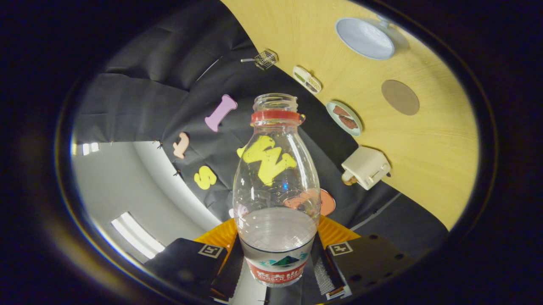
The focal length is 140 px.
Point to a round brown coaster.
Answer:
[400, 97]

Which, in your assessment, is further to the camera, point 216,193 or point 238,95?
point 216,193

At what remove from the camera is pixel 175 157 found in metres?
1.14

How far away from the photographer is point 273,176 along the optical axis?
0.07 m

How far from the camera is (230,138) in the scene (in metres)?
0.92

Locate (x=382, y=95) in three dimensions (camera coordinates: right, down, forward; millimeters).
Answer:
(248, -168, 216)

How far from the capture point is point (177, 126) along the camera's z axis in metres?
1.02

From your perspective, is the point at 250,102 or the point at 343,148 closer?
the point at 343,148

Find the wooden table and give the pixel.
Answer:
(437, 143)

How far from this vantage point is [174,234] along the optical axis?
1183 millimetres

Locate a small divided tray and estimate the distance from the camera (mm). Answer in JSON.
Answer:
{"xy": [307, 79], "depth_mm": 497}

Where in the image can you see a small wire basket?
(265,59)

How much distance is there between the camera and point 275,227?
0.07 meters

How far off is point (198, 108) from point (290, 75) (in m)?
0.75

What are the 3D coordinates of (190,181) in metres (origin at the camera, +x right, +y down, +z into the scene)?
(-0.831, 0.265, 1.163)

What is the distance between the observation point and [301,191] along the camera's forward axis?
0.251 feet

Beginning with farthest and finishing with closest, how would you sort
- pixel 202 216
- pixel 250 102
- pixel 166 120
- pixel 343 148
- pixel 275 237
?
pixel 202 216 → pixel 166 120 → pixel 250 102 → pixel 343 148 → pixel 275 237

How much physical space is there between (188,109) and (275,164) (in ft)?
4.04

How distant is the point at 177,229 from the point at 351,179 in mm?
2097

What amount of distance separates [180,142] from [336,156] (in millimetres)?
1274

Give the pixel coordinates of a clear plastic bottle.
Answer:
[275, 190]

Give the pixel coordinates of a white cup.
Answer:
(365, 38)

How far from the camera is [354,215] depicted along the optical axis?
791 millimetres
